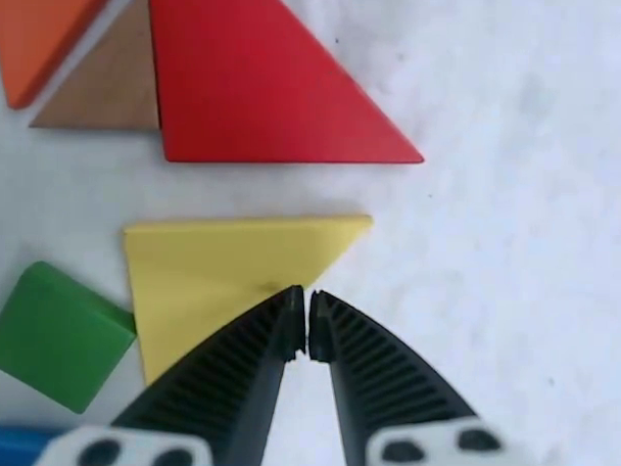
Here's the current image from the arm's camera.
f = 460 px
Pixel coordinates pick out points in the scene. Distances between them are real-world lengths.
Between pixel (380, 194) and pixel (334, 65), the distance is 4 cm.
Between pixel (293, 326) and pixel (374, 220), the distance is 4 cm.
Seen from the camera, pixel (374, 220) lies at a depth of 13 cm.
